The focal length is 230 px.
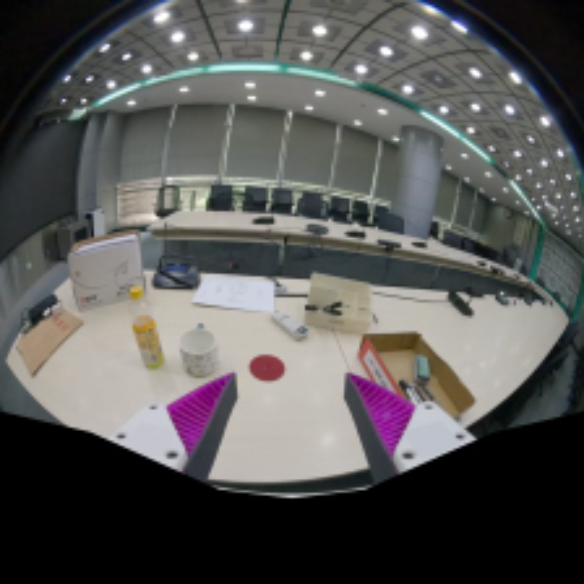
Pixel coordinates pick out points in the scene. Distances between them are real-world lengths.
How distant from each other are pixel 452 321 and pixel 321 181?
5.377m

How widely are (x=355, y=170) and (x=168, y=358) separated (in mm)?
6340

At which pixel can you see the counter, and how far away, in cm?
[262, 431], 38.8 cm

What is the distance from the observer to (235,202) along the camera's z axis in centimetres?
474.3

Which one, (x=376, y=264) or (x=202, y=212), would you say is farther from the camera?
(x=376, y=264)

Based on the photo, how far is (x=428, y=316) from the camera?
0.893 metres

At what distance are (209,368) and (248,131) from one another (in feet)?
17.771

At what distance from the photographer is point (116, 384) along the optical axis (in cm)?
38.6

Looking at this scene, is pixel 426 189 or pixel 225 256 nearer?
pixel 225 256

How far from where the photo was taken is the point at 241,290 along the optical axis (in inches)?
34.04

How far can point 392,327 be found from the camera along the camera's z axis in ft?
2.586

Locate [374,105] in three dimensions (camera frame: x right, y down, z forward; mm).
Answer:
(1495, -3397, 2875)

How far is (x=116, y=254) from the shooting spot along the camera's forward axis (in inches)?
23.63

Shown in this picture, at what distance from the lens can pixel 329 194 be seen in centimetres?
558.4

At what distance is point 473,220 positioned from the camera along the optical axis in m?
7.221

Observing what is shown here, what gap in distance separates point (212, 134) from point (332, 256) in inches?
160.64

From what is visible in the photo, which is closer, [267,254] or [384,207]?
[267,254]

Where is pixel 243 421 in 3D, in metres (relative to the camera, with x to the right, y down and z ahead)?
(-0.099, 0.265, 0.403)

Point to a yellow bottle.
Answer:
(149, 342)

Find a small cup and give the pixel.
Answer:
(194, 342)

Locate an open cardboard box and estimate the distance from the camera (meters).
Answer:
(426, 381), 0.524 meters
